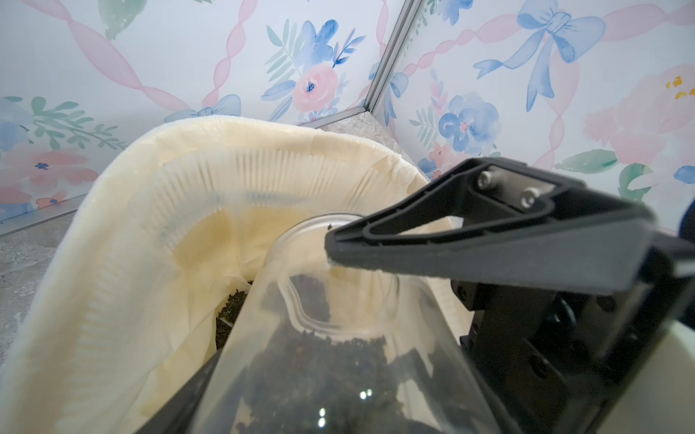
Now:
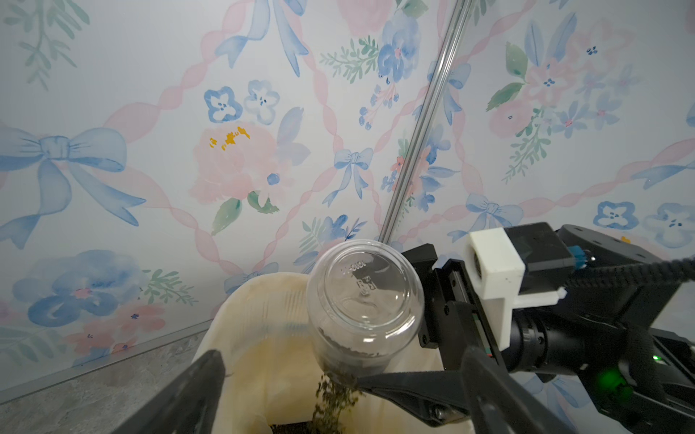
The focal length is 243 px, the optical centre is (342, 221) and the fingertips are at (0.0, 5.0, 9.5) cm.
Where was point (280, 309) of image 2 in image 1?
[232, 174]
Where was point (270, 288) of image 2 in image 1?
[202, 142]
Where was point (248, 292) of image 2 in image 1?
[158, 152]
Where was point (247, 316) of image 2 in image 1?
[172, 186]
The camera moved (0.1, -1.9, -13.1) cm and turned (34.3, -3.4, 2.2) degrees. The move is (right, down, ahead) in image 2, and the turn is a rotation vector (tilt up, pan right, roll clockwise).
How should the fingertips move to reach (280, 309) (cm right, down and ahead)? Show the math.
Same point in image 1: (232, 174)
Lens distortion: small
Corrected for the turn = (232, 174) rotated by (-34.3, 3.4, -2.2) degrees = (243, 330)
Shift in x = 243 - 280 = -37 px
Pixels from centre = 243 - 342 = -99 px
Depth = (focal length * move right - pixels from centre * move ahead) / shift = (243 * 0.1 - (-99) * (-13.1)) / (-37) = (24.3 - 1296.9) / (-37) = -1272.6 / (-37) = 34.4 cm
Right of the camera ≈ -8.7 cm
Down from the camera ≈ 11.7 cm
From the fingertips = (right, down, depth) - fingertips = (-8.7, 11.7, 34.4) - (0.0, 5.0, 9.5) = (-8.7, 6.7, 24.9) cm
Between the fingers? no
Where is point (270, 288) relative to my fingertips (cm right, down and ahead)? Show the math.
Same point in image 1: (202, 142)
Lens distortion: small
Corrected for the turn = (202, 142) rotated by (-34.3, 3.4, -2.2) degrees = (221, 297)
Shift in x = 221 - 270 = -49 px
Pixels from centre = 221 - 342 = -121 px
Depth = (focal length * move right - pixels from centre * move ahead) / shift = (243 * 0.1 - (-121) * (-13.1)) / (-49) = (24.3 - 1585.1) / (-49) = -1560.8 / (-49) = 31.9 cm
Right of the camera ≈ -9.5 cm
Down from the camera ≈ 8.2 cm
From the fingertips = (right, down, depth) - fingertips = (-9.5, 8.2, 31.9) - (0.0, 5.0, 9.5) = (-9.5, 3.2, 22.4) cm
Between the fingers? no
